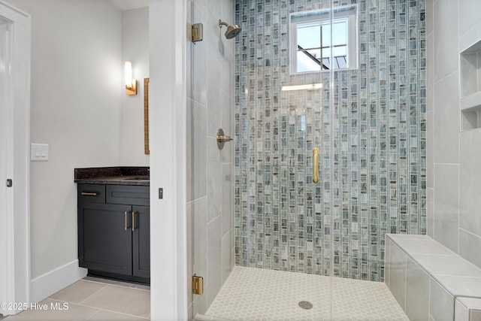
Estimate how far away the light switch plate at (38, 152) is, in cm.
176.7
